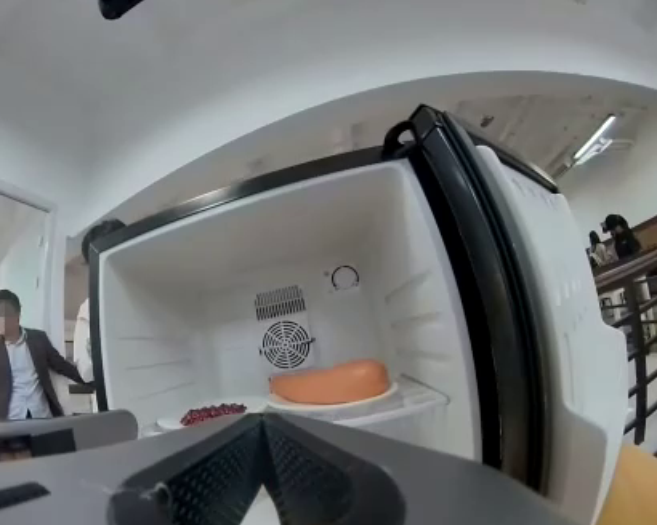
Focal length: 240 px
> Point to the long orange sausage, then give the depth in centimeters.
(329, 383), 24 cm
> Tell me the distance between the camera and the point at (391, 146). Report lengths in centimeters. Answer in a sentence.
The camera is 24 cm from the point at (391, 146).
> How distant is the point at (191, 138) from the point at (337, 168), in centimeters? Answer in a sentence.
They're about 144 cm apart.
